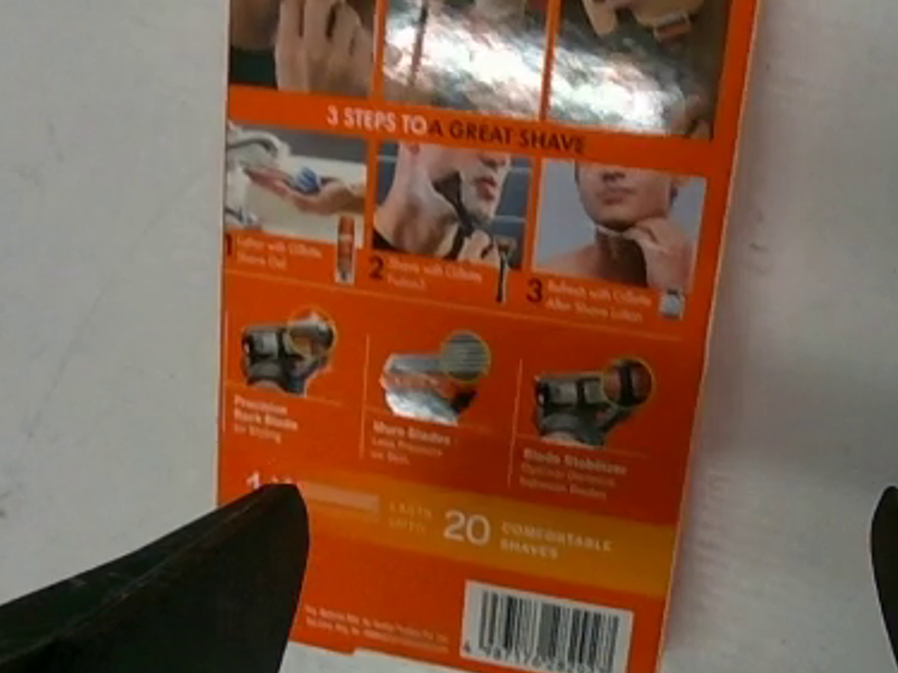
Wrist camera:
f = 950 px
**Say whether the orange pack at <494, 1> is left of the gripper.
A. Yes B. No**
A

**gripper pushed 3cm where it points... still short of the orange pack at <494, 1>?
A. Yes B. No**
A

